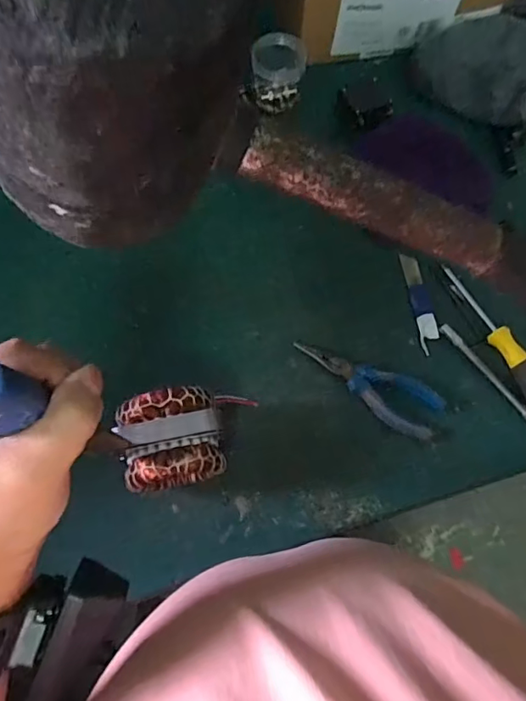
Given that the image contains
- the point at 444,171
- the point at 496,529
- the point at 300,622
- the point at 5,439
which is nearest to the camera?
the point at 5,439

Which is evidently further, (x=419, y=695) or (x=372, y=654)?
(x=372, y=654)

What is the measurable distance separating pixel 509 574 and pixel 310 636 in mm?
1259

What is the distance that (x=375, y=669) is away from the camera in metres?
0.235

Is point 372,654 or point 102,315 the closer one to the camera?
point 372,654

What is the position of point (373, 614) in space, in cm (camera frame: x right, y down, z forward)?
(5.7, 13.7, 27.0)

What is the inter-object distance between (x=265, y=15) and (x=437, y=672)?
24.94 inches

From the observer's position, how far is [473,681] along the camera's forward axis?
227 mm

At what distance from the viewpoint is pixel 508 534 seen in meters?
1.302

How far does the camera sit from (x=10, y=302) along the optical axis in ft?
1.768

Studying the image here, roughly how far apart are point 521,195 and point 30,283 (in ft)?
1.844

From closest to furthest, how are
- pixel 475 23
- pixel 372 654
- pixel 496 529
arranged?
pixel 372 654, pixel 475 23, pixel 496 529

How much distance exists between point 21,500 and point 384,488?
0.369 metres

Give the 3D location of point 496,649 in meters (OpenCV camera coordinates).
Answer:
(0.123, 0.158, 0.274)

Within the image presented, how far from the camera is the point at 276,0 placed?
1.914ft

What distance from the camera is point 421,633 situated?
0.836 ft

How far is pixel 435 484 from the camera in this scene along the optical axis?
20.00 inches

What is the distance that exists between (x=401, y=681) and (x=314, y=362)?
0.325 meters

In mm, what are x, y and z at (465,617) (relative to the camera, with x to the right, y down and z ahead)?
(112, 148, 289)

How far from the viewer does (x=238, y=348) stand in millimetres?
540

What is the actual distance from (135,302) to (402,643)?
0.397 metres

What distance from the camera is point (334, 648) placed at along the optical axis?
24.9cm

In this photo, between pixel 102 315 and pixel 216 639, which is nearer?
pixel 216 639
